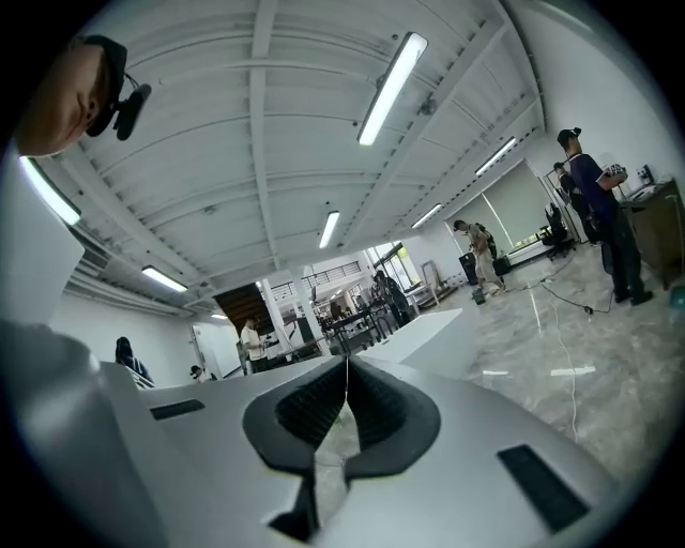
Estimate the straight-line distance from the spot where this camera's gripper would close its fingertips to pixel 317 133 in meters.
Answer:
2.08

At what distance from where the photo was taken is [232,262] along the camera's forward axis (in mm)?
3030

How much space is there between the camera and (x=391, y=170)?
7.349 feet

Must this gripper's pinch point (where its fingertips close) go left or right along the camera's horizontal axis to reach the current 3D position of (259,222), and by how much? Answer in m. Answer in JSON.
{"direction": "left", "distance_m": 1.401}

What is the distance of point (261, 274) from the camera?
12.449 ft

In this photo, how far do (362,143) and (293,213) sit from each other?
1.58m

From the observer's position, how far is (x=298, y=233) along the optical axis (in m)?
3.19

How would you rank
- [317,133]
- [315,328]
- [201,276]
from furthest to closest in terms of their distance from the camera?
[315,328], [201,276], [317,133]

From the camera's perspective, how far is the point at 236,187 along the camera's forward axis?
159.5 cm

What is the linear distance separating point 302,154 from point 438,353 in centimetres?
250.7

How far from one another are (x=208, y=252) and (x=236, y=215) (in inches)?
41.02

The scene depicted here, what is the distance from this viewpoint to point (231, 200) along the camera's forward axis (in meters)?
1.73

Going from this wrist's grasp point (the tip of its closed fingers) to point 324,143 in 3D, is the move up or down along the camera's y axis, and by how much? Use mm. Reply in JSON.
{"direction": "up", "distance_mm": 1574}

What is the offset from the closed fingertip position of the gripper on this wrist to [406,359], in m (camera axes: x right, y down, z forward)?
(0.462, 0.597, 1.008)

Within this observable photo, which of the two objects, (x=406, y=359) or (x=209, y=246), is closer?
(x=406, y=359)

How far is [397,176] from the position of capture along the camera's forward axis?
2617mm

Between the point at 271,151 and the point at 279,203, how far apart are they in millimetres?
875

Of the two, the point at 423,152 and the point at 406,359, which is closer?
the point at 406,359

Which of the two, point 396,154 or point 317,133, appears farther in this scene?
point 396,154

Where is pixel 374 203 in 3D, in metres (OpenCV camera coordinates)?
(0.518, -1.338, 2.895)

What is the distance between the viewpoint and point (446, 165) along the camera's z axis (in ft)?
8.82

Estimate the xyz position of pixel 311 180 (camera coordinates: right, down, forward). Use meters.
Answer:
(-0.485, -1.315, 2.044)

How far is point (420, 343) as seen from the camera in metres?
1.26

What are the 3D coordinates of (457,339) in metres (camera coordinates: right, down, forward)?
(1.080, 0.639, 1.331)

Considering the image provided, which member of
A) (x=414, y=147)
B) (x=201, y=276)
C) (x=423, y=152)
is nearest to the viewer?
(x=414, y=147)

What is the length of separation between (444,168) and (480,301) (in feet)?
9.58

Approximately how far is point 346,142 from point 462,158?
281.0 centimetres
